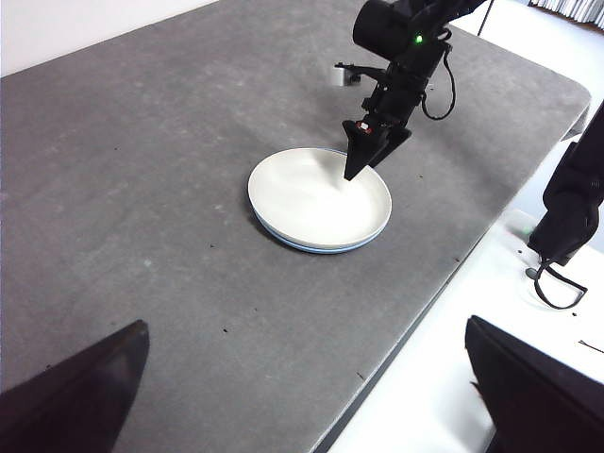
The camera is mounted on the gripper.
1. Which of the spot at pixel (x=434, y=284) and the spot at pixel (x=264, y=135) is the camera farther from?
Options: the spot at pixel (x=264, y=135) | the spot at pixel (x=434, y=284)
the spot at pixel (x=264, y=135)
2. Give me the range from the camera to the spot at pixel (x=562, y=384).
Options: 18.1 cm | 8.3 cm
8.3 cm
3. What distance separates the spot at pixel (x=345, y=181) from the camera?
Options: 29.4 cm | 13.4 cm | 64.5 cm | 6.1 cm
64.5 cm
